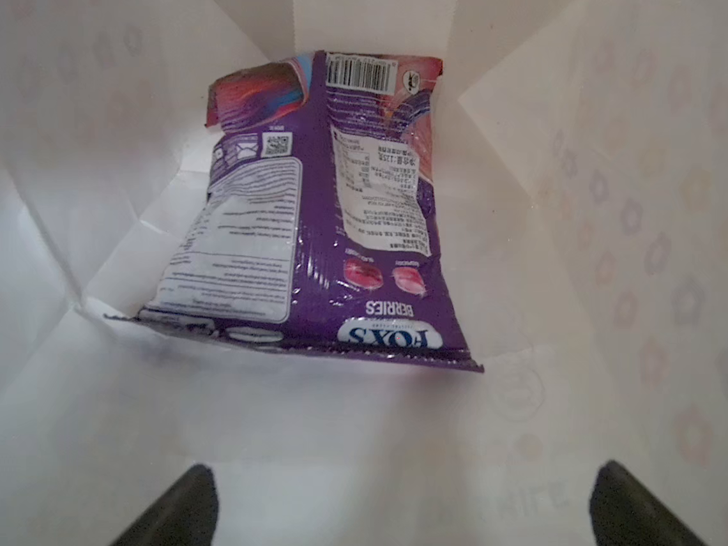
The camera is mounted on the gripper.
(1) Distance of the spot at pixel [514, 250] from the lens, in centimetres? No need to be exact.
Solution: 23
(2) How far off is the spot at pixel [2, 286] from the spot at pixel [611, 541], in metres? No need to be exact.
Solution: 0.24
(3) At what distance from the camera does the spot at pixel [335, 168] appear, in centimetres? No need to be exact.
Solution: 24
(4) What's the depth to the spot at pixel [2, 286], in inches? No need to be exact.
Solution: 8
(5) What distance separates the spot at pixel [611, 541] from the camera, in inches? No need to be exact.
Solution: 3
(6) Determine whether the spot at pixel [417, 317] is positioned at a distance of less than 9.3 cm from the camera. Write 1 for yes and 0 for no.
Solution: 0
